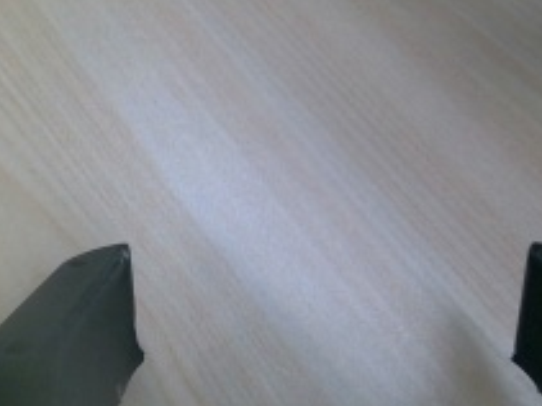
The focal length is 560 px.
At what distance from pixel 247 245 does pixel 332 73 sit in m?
0.053

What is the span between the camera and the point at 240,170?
0.137m

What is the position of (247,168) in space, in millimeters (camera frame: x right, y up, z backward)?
(-6, 8, -138)

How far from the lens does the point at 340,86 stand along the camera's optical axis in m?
0.147

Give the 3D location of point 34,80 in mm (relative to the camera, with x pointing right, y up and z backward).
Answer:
(-63, 32, -151)

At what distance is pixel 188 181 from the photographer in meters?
0.136

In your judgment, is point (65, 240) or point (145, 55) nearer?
point (65, 240)

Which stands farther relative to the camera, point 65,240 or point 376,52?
point 376,52

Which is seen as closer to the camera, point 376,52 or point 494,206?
point 494,206

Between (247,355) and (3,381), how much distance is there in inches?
2.52

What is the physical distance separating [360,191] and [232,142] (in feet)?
0.112

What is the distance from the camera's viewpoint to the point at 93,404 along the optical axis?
74 mm

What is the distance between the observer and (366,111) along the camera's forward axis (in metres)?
0.144

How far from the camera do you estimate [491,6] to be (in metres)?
0.157

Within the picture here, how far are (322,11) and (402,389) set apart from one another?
103 millimetres

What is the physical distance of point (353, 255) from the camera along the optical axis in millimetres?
127

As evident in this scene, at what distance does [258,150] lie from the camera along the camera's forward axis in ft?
0.458

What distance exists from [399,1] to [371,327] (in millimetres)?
93

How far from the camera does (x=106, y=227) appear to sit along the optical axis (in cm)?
13.1

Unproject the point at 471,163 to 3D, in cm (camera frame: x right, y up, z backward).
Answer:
(4.9, 1.0, -13.6)
